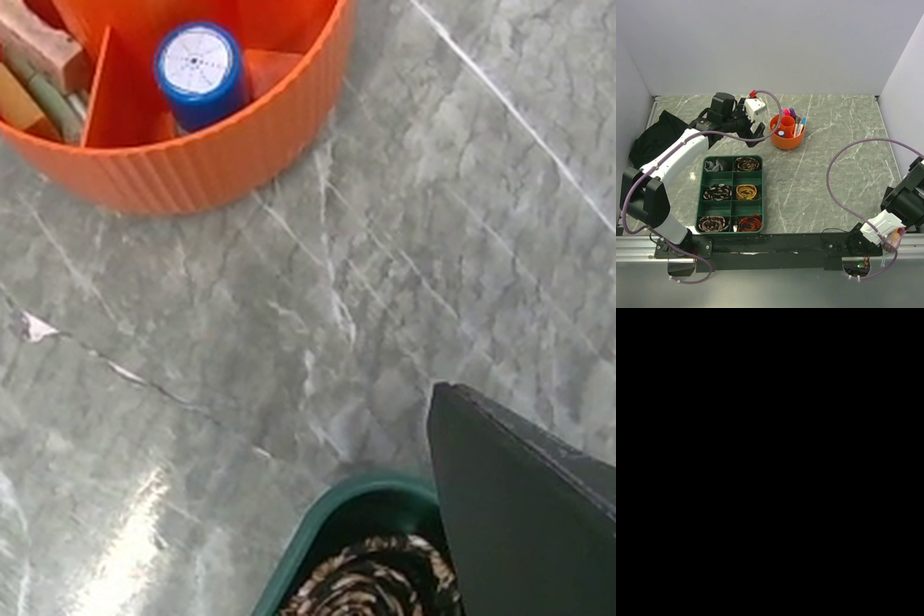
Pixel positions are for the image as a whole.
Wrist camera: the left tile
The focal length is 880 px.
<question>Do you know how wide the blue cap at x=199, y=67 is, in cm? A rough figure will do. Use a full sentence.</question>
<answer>The width of the blue cap at x=199, y=67 is 3 centimeters.</answer>
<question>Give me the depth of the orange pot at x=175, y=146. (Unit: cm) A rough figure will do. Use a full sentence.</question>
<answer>The z-distance from the camera to the orange pot at x=175, y=146 is 27 centimeters.</answer>
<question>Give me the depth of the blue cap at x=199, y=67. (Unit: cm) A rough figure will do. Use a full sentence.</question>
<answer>Relative to the camera, the blue cap at x=199, y=67 sits at a depth of 27 centimeters.</answer>
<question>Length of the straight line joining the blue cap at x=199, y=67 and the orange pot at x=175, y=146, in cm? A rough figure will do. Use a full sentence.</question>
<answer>In the real scene, the blue cap at x=199, y=67 and the orange pot at x=175, y=146 are separated by 3 centimeters, point to point.</answer>
